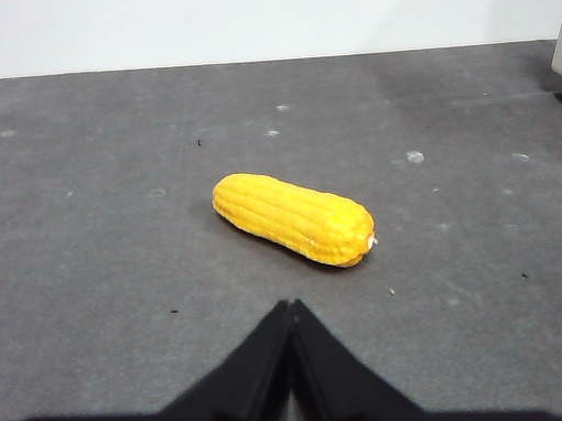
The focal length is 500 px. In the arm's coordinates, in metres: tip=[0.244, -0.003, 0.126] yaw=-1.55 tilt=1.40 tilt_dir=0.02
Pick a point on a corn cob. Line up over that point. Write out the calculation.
Corn cob: pixel (294, 217)
Going straight down, the gripper lands: below the image
Offset right in the image ~ 0.001 m
Offset up in the image ~ 0.186 m
Image right, in the arm's axes = (cos(yaw), sin(yaw)) = (cos(-1.55), sin(-1.55)) = (0.021, -1.000)
Image up, in the arm's axes = (-sin(yaw), cos(yaw)) = (1.000, 0.021)
Move = offset right * image right + offset up * image up = 0.001 * (0.021, -1.000) + 0.186 * (1.000, 0.021) = (0.186, 0.003) m
Goal = tip + move = (0.244, -0.003) + (0.186, 0.003) = (0.430, 0.000) m
Length of the move = sqrt(0.186**2 + 0.003**2) = 0.186 m
Lined up already (within 0.02 m)? 0.186 >= 0.02, so no
